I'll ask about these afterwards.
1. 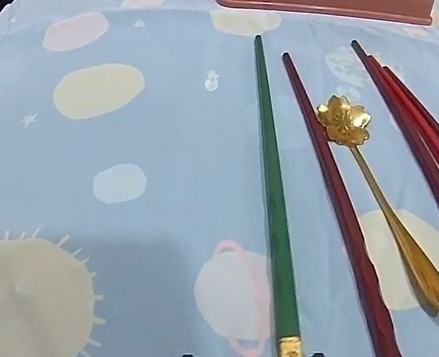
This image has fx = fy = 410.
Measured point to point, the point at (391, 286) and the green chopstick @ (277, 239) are 4.6 cm apart.
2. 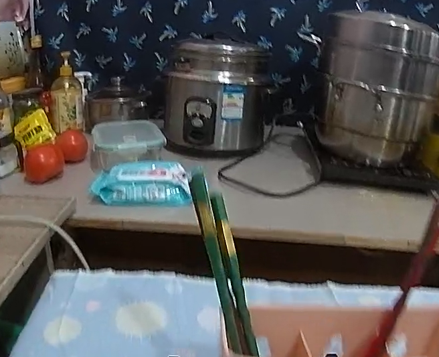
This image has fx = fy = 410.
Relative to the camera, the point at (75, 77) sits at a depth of 102.7 cm.
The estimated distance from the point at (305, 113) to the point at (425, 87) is 45.9 cm.
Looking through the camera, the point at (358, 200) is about 77.7 cm away.
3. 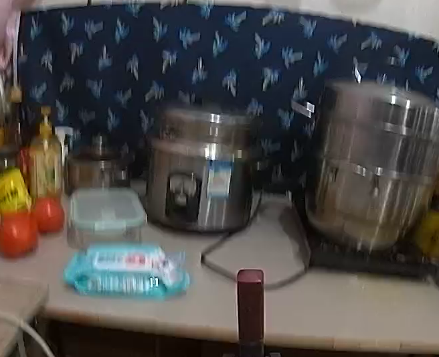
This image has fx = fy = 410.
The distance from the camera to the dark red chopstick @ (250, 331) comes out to 10.3 cm.
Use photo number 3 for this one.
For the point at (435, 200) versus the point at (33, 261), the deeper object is the point at (435, 200).
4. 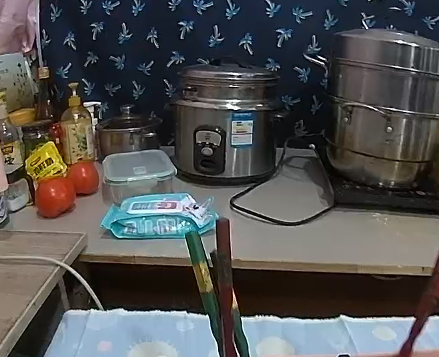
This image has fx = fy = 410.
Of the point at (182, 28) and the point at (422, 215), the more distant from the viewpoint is the point at (182, 28).
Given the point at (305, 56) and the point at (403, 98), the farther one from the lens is the point at (305, 56).
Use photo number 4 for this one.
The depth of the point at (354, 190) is 81.3 cm.
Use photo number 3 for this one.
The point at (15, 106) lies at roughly 94.7 cm from the camera.
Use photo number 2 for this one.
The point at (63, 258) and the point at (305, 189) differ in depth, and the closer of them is the point at (63, 258).
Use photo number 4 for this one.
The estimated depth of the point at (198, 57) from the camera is 112.9 cm.
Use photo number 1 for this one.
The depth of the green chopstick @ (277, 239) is 15.1 cm.
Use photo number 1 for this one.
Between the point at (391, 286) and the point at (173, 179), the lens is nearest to the point at (391, 286).
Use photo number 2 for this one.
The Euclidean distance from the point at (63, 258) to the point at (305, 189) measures 47.0 cm.
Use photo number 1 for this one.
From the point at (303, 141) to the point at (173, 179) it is 6.3 cm.
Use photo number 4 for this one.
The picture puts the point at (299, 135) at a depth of 120.2 cm.
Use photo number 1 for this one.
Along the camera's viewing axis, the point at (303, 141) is 19.1 cm out.
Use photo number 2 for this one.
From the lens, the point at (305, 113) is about 120.5 cm away.
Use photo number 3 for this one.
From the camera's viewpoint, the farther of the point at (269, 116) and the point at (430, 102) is the point at (269, 116).
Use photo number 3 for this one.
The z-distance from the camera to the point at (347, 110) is 75.5 cm.
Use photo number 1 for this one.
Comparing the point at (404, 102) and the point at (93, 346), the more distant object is the point at (404, 102).
